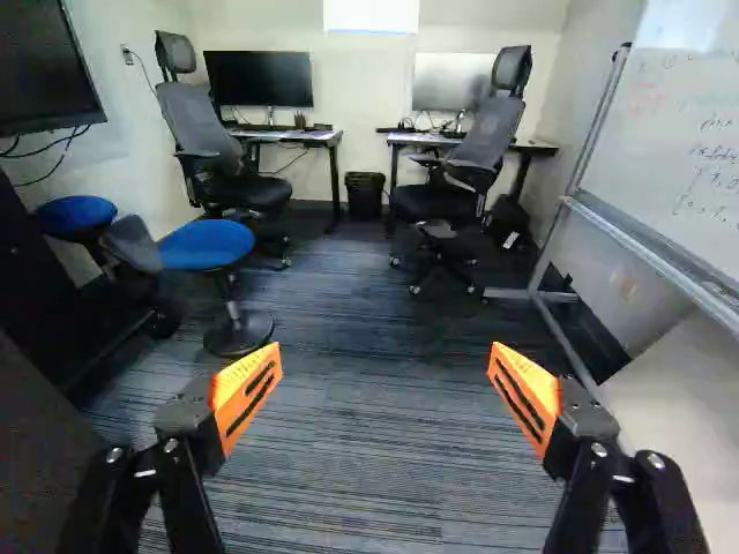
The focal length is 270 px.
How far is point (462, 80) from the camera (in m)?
2.055
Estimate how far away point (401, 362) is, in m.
1.296
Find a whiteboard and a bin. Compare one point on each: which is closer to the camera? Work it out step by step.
Whiteboard: pixel (680, 139), depth ≈ 76.8 cm
Bin: pixel (365, 195), depth ≈ 252.8 cm
Compare the depths: 76.8 < 252.8
Closer: whiteboard
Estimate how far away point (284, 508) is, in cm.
83.4
